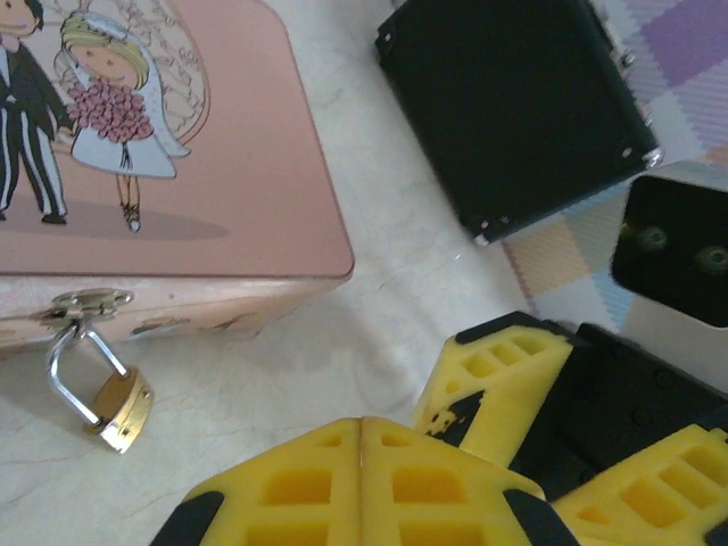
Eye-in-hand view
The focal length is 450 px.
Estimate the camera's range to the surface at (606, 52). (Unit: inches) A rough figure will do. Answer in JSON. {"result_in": 17}
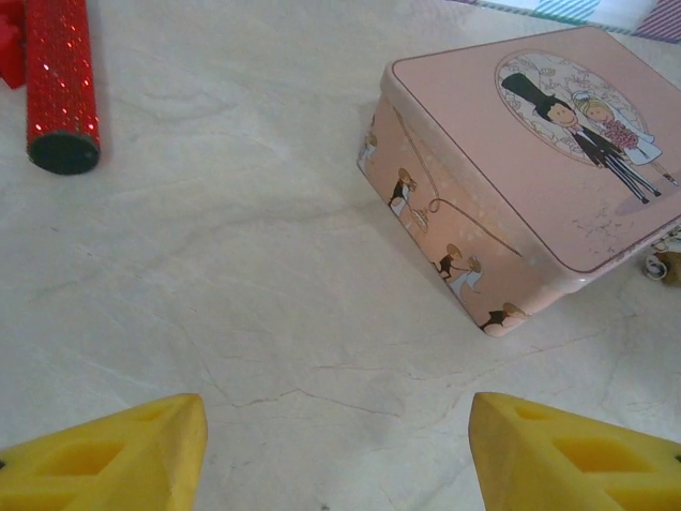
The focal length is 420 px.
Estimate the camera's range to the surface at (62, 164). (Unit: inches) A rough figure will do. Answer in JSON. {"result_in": 10}
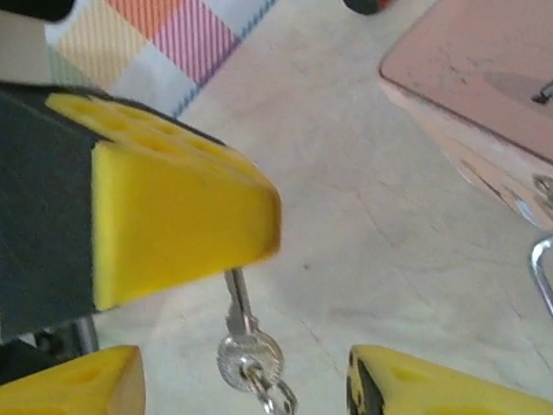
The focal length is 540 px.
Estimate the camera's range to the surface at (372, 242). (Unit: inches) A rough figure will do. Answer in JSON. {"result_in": 13}
